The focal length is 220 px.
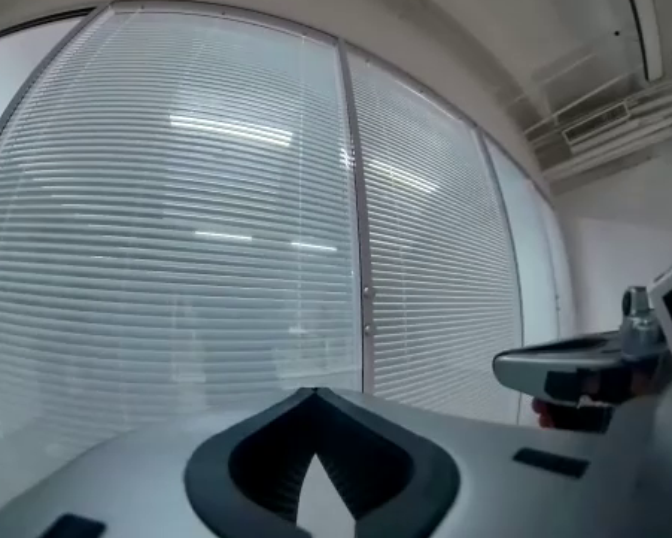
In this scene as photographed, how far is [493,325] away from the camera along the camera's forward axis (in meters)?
0.789

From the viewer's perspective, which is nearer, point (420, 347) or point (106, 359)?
point (106, 359)

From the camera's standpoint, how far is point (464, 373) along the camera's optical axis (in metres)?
0.653

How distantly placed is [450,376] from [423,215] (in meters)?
0.501

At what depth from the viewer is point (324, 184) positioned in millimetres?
505

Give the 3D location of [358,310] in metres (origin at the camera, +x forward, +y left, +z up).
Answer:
(0.485, -0.049, -0.091)

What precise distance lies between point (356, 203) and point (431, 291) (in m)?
0.326

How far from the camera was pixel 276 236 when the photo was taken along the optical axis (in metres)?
0.423

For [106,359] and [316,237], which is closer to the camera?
[106,359]

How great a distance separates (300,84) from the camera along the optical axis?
1.774 feet

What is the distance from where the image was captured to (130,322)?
26.9 cm

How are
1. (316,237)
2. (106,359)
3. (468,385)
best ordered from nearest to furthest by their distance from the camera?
(106,359) < (316,237) < (468,385)

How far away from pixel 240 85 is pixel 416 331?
2.564ft

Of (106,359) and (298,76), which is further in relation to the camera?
(298,76)

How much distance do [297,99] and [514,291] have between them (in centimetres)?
117.3

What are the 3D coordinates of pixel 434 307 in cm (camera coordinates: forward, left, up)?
(62.4, -28.5, -10.9)

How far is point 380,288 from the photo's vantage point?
0.535 meters

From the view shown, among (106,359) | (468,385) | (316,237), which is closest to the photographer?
(106,359)

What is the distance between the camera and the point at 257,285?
1.270 feet

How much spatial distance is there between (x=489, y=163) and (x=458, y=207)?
54.5 cm

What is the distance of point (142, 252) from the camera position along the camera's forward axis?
29.9 centimetres

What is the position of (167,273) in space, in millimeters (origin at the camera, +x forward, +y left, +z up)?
(315, 279, -4)

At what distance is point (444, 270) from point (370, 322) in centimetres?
33.8
